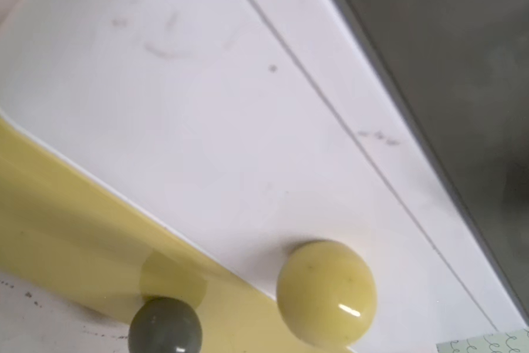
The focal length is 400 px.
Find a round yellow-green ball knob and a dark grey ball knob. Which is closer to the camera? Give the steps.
Round yellow-green ball knob: at (327, 289), depth ≈ 10.4 cm
Dark grey ball knob: at (167, 335), depth ≈ 14.2 cm
Depths: 10.4 < 14.2
Closer: round yellow-green ball knob
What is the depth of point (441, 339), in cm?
16.4
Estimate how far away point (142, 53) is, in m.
0.072
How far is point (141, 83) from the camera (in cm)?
7.7
